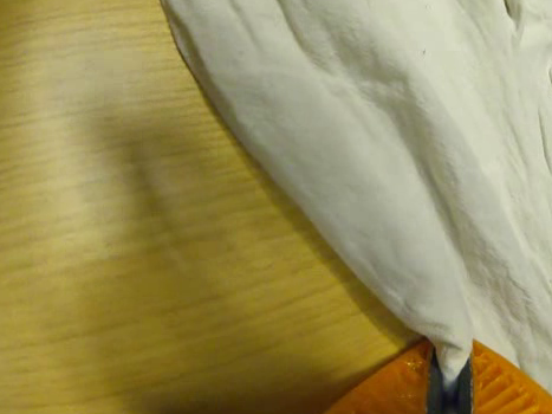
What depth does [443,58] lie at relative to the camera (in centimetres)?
15.1

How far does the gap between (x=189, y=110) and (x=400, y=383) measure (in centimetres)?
11.7

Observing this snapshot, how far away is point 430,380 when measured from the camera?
0.343ft

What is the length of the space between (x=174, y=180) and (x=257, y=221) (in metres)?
0.030

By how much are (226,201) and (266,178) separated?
0.053 feet

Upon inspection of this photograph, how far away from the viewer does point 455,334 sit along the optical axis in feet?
0.391

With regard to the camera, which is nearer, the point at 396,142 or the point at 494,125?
the point at 396,142

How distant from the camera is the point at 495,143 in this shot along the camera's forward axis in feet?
0.513

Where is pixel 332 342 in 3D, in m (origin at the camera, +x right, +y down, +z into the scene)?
(0.016, 0.051, 0.121)

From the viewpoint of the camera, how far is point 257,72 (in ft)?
0.384

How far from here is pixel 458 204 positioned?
0.129 metres

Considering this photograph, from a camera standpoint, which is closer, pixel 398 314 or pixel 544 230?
pixel 398 314

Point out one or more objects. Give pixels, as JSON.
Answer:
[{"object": "wooden table", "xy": [66, 198]}]

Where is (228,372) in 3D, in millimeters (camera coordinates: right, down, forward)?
(-20, 56, 109)

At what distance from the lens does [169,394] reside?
10.2 centimetres

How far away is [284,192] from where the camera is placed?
124 millimetres

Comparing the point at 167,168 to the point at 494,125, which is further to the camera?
the point at 494,125

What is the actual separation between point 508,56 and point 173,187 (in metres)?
0.187
